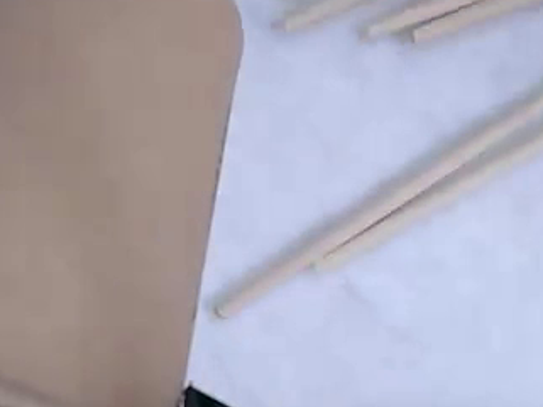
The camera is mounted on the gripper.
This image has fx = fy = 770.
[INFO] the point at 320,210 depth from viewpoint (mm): 209
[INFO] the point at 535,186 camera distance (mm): 213
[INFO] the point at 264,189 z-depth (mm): 206
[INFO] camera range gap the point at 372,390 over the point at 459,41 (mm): 32
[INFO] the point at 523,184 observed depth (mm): 213
